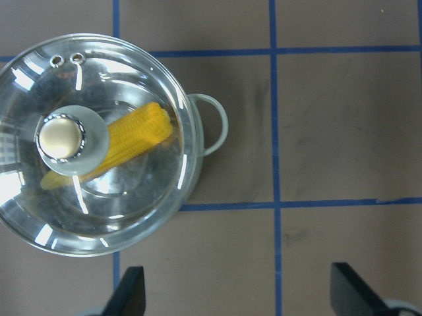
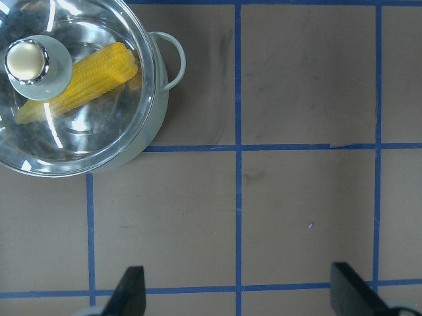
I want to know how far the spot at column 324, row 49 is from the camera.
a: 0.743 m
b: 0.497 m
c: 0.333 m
b
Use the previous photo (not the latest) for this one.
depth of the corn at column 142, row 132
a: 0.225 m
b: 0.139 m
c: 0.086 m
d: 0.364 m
d
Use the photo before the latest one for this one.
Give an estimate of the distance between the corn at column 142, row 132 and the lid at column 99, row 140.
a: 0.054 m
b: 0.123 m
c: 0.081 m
c
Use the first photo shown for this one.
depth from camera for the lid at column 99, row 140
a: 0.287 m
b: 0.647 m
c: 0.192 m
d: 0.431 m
a
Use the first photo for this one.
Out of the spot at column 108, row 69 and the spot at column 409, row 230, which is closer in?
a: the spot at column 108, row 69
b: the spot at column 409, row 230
a
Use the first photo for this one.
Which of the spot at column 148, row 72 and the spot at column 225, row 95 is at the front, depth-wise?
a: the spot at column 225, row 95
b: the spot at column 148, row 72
b
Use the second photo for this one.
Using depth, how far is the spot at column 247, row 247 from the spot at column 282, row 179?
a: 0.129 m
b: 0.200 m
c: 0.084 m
a
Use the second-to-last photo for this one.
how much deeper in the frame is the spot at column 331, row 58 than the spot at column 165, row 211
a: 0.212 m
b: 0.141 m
b
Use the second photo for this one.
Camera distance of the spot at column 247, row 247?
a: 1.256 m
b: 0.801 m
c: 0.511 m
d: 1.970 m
c
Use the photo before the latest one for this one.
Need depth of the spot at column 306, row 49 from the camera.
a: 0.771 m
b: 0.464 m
b
